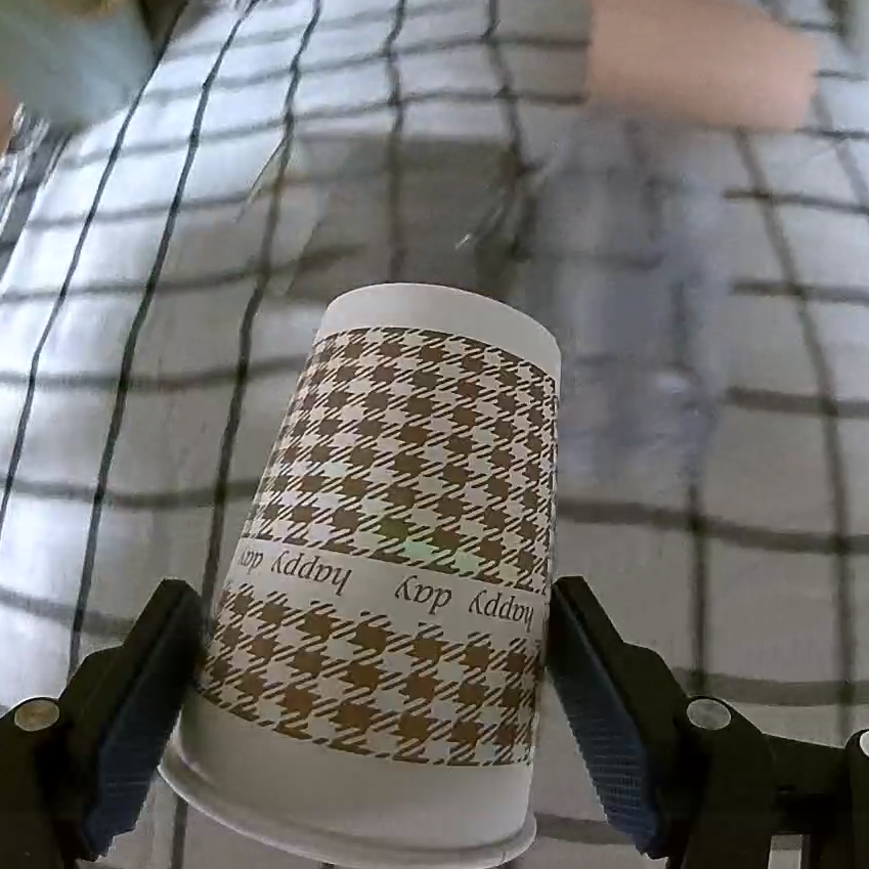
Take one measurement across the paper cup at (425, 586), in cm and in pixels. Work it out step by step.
Physical size ~ 5.5 cm
Opposite edges: (243, 528), (544, 624)
Size in pixels = sqrt((544 - 243)**2 + (624 - 528)**2) = 316 px
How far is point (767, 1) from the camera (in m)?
0.277
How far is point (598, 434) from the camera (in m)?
0.212
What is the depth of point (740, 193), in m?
0.235
